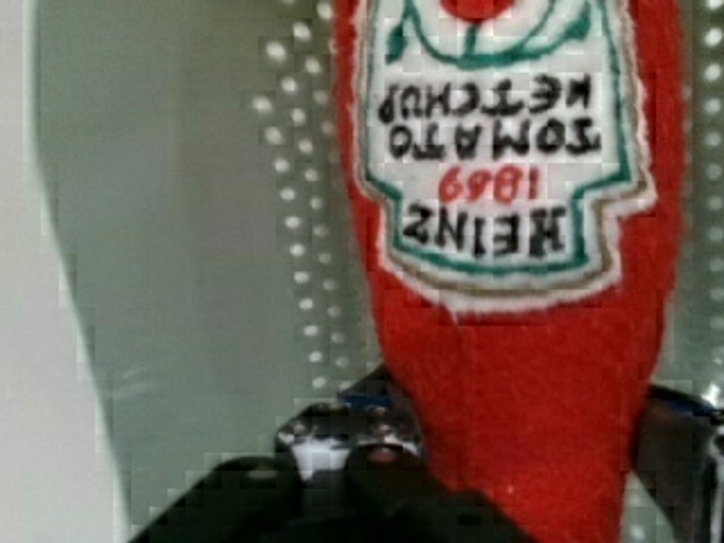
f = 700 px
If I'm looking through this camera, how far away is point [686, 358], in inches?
7.6 in
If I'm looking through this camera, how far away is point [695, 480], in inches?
4.9 in
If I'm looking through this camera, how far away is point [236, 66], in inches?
6.8 in
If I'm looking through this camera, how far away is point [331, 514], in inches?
4.1 in
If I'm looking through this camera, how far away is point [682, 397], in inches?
5.6 in
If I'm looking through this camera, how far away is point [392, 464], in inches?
4.2 in
